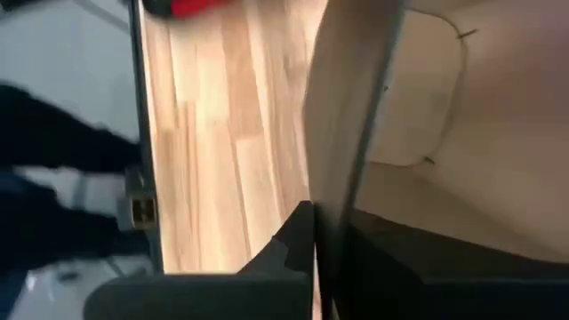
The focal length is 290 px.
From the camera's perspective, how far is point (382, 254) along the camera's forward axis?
63 millimetres

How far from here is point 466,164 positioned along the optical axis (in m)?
0.311

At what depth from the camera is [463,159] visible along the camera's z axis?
31.4cm

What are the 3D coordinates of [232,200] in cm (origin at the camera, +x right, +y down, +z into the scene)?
(-7.6, 5.4, 40.7)

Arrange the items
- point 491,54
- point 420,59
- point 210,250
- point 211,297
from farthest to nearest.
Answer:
point 210,250 > point 420,59 > point 491,54 > point 211,297

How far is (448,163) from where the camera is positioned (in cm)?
32.7

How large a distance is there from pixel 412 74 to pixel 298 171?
0.187m

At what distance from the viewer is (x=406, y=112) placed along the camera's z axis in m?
0.354

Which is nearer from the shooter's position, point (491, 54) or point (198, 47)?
point (491, 54)

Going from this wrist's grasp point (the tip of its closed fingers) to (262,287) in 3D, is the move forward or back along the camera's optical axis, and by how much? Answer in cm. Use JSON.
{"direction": "back", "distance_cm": 7.3}

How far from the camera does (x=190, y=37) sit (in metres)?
0.448

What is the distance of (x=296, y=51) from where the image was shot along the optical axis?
0.404 m

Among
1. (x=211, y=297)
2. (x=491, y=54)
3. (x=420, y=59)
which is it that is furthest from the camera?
(x=420, y=59)

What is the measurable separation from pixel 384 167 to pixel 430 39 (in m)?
0.164

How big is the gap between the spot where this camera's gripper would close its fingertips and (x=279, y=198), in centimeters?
28.4

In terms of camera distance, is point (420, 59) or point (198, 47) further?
point (198, 47)

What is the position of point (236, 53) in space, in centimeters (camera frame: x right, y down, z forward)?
(-7.3, -16.1, 42.6)

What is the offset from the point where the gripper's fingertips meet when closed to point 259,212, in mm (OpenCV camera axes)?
(-48, 50, 287)

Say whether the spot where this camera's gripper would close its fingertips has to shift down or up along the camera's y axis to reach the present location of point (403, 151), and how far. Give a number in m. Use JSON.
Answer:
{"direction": "up", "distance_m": 0.031}

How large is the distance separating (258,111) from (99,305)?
1.259 ft

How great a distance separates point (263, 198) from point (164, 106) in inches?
8.59

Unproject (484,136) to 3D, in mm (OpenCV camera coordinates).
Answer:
(208, -27, 300)

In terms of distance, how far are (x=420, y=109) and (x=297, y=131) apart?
157mm

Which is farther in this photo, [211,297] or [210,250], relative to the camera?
[210,250]

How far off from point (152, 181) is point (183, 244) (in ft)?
0.354

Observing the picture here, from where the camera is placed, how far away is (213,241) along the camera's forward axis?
408 millimetres

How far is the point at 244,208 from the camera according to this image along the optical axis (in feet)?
1.318
